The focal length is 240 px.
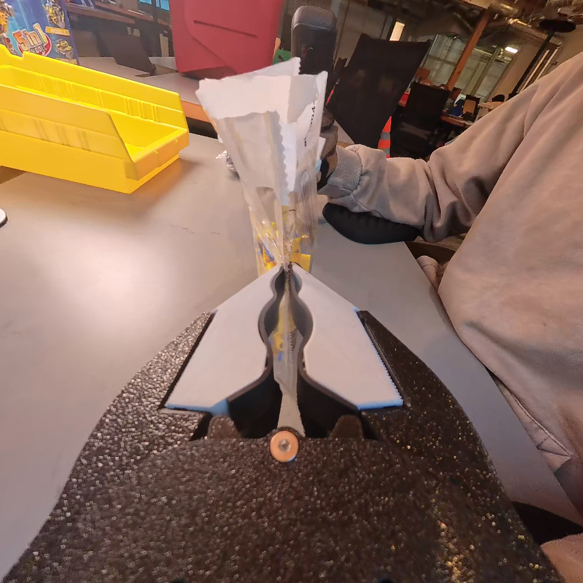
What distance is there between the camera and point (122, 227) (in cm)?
29.9

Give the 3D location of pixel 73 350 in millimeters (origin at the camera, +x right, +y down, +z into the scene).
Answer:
(-164, 44, 185)

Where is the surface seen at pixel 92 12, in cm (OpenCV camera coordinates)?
(-176.5, -246.7, 216.6)

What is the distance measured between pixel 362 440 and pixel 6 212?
0.42 metres

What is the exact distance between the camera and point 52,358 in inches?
6.98

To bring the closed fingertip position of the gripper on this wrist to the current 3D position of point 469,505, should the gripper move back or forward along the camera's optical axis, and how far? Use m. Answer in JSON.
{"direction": "back", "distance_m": 0.108}

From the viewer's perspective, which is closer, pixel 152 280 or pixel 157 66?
pixel 152 280

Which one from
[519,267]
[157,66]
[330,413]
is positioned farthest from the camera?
[157,66]

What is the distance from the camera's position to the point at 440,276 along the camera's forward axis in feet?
1.23

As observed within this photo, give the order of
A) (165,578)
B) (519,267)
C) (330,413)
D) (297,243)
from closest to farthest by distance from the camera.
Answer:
(165,578)
(330,413)
(297,243)
(519,267)

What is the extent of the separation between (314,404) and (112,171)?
40.2 centimetres

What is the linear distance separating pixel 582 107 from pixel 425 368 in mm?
366

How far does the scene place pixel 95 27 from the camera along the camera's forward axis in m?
2.44

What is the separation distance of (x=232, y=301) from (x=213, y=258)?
209 mm

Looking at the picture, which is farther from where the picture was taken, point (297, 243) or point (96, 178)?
point (96, 178)

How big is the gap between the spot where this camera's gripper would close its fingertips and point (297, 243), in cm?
1.7

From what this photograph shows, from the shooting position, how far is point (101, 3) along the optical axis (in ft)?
8.58

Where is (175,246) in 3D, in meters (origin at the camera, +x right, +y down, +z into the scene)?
(-0.141, -0.055, 0.296)

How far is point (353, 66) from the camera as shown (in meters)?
1.14

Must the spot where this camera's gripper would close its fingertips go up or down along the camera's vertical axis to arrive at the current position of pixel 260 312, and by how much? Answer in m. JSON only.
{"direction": "down", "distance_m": 0.023}

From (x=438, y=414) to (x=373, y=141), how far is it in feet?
3.97

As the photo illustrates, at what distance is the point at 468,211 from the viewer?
1.316ft

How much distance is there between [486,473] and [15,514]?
0.676 feet

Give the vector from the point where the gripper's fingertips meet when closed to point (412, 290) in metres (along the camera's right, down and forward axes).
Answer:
(0.168, 0.013, 0.185)

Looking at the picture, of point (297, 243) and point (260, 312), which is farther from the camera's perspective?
point (297, 243)

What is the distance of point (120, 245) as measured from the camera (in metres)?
0.28

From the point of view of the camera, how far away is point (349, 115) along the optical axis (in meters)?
1.12
